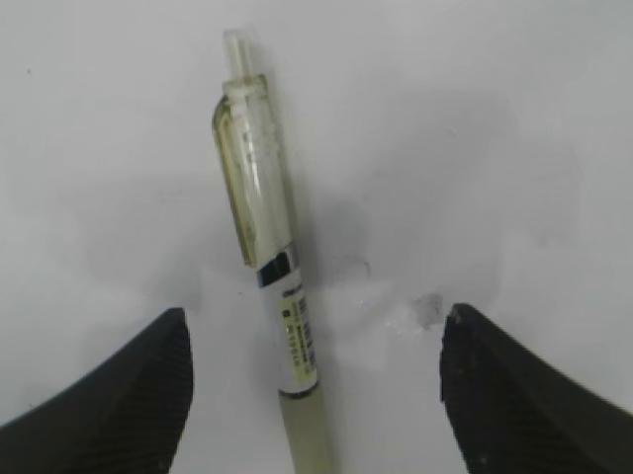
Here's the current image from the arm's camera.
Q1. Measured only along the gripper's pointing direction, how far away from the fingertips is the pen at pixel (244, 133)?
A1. Approx. 1.7 centimeters.

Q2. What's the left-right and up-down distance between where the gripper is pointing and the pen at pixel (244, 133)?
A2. Adjust 1.6 centimeters to the left and 4.3 centimeters up.

